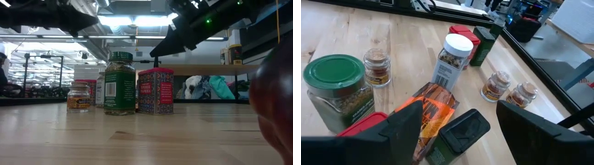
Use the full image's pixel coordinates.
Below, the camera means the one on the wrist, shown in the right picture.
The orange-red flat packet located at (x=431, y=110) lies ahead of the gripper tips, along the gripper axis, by 10.8 cm.
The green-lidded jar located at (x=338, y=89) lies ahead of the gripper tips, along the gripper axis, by 1.5 cm.
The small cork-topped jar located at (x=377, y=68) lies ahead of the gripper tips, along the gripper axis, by 12.6 cm.
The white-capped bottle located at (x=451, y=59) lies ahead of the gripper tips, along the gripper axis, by 13.1 cm.
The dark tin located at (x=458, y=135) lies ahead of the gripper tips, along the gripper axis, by 2.8 cm.
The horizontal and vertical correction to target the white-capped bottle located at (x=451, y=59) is 0.4 cm to the left and 0.6 cm up.
